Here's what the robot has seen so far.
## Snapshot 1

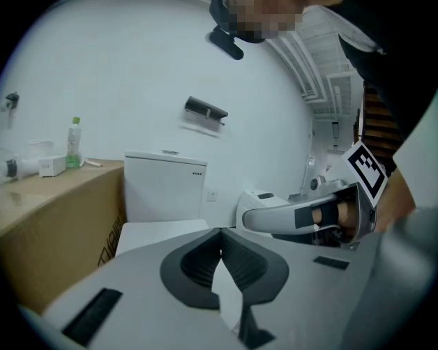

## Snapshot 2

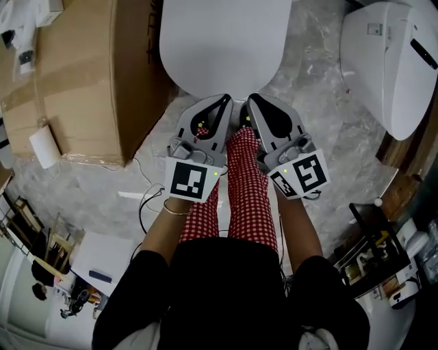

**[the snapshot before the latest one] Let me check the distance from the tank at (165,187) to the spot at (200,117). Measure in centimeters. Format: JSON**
{"estimate_cm": 53.7}

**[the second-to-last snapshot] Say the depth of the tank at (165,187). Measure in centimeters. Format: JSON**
{"estimate_cm": 41.4}

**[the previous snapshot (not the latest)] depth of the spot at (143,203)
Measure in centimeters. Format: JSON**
{"estimate_cm": 37.4}

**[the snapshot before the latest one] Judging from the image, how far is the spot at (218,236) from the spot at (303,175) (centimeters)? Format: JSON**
{"estimate_cm": 281.6}

